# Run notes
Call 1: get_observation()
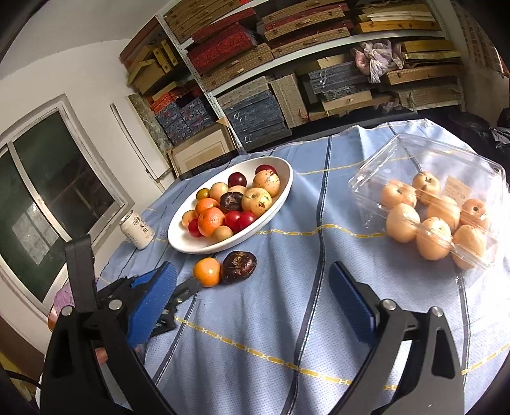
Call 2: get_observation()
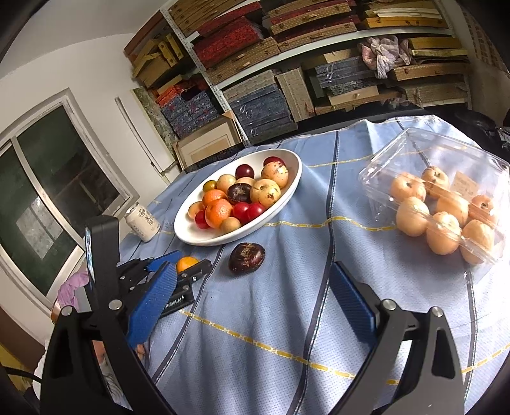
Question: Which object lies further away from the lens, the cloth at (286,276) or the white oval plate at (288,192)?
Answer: white oval plate

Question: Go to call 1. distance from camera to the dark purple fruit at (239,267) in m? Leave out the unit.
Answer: 0.225

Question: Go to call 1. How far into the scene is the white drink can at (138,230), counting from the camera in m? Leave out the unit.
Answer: 0.413

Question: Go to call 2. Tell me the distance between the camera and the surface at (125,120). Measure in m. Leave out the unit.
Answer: 1.245

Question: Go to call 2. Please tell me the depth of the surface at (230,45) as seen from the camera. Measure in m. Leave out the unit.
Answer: 0.891

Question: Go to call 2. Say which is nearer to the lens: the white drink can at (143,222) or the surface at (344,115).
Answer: white drink can at (143,222)

